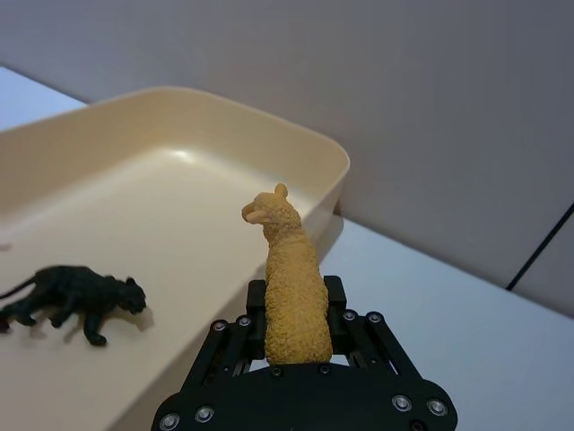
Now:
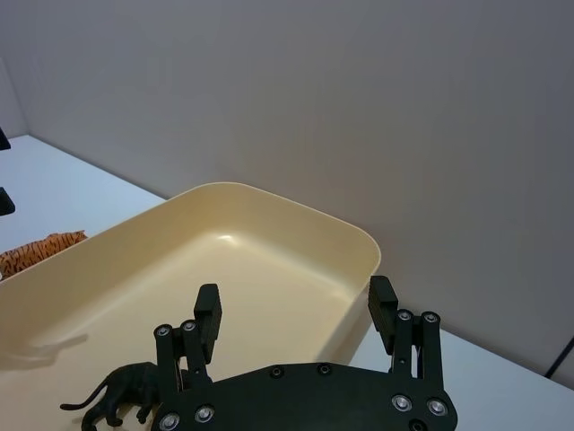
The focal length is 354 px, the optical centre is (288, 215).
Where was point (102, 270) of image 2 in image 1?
[27, 173]
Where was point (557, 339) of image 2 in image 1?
[521, 249]
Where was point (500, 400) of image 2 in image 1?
[463, 309]
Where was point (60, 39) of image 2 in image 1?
out of view
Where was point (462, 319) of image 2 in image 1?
[428, 234]
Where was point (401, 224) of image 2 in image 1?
[370, 129]
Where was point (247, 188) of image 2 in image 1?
[202, 94]
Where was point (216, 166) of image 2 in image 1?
[168, 71]
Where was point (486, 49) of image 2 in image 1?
out of view
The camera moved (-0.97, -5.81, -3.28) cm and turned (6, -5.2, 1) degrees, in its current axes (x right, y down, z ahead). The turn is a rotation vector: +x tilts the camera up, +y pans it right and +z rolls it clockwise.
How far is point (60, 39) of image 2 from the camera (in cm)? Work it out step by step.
Same point in image 1: out of view, so can't triangulate
Estimated depth ≈ 53.8 cm
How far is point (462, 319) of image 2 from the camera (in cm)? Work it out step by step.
Same point in image 1: (428, 234)
Lens distortion: small
Without the rotation = (428, 234) rotated by (-6, 5.2, -1) degrees = (469, 270)
Shift in y = 270 − 319 = -49 px
Pixels from centre = 270 − 215 = 55 px
Depth = (focal length × move down − pixels from centre × move ahead) ÷ shift = (354 × (-5.81) − 55 × (-3.28)) ÷ (-49) = (-2056.74 − (-180.4)) ÷ (-49) = -1876.34 ÷ (-49) = 38.3 cm
